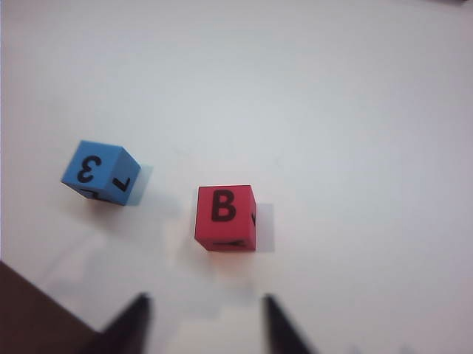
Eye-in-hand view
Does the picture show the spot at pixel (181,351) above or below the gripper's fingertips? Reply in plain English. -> In the picture, the spot at pixel (181,351) is below the gripper's fingertips.
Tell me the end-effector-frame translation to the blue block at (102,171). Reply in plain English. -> Go 0.138 m to the left, 0.095 m down and 0.233 m forward.
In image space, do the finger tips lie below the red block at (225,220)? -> Yes.
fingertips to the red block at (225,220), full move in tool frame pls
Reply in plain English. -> Measured from the fingertips in the gripper frame, the red block at (225,220) lies 0.008 m to the left, 0.112 m down and 0.176 m forward.
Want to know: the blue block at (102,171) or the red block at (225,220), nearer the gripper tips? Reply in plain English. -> That would be the red block.
